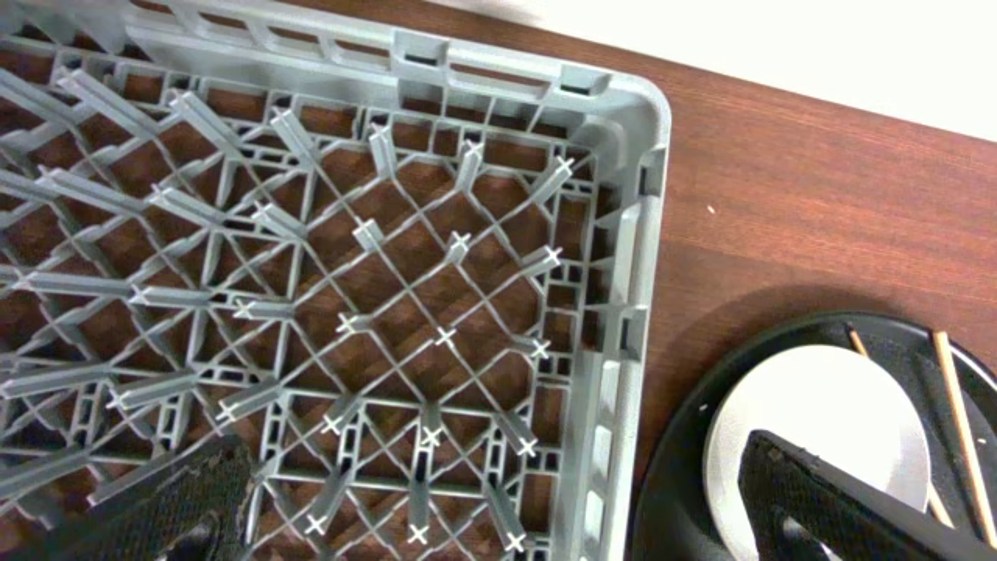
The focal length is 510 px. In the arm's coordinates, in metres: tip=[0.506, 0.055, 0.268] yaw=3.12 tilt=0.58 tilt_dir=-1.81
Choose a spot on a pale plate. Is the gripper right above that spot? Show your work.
Pale plate: at (818, 395)
Going straight down, the gripper lands at: (443, 368)
Offset right in the picture: about 0.293 m
Offset up in the picture: about -0.020 m
Picture right, in the arm's axes = (cos(yaw), sin(yaw)) = (cos(3.12), sin(3.12)) = (-1.000, 0.022)
Picture up, in the arm's axes = (-sin(yaw), cos(yaw)) = (-0.022, -1.000)
Move = offset right * picture right + offset up * picture up = 0.293 * (-1.000, 0.022) + (-0.020) * (-0.022, -1.000) = (-0.293, 0.026) m
New position = tip + move = (0.506, 0.055) + (-0.293, 0.026) = (0.213, 0.081) m
Distance to move = sqrt((-0.293)^2 + 0.026^2) = 0.294 m
Lined up (within 0.02 m)? 0.294 >= 0.02, so no
